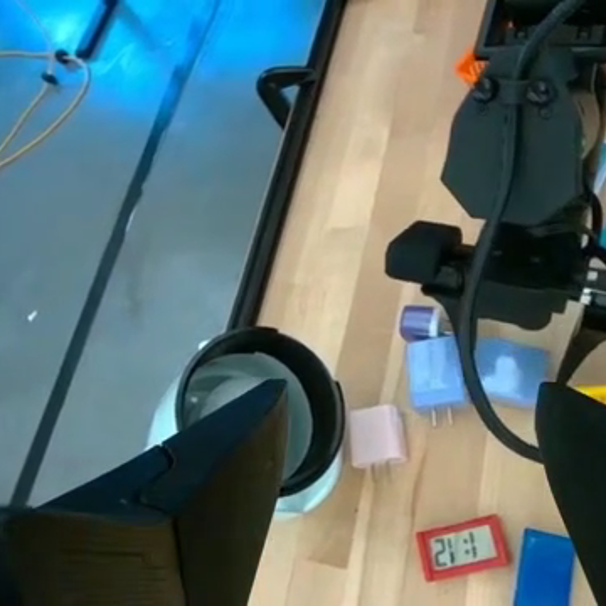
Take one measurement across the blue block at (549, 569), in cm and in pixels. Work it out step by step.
Real size ≈ 3.4 cm
Endpoints: (519, 566), (571, 572)
Apparent size = sqrt((571 - 519)^2 + (572 - 566)^2) = 52 px
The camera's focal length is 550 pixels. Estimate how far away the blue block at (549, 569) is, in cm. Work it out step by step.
Distance from the camera = focal length * real size / apparent size = 550 * 3.4 / 52 = 36.0 cm
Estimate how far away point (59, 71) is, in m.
2.60
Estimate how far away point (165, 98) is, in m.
2.23
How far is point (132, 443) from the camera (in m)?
1.59
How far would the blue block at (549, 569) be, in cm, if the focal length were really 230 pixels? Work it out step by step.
Distance from the camera = focal length * real size / apparent size = 230 * 3.4 / 52 = 15.0 cm
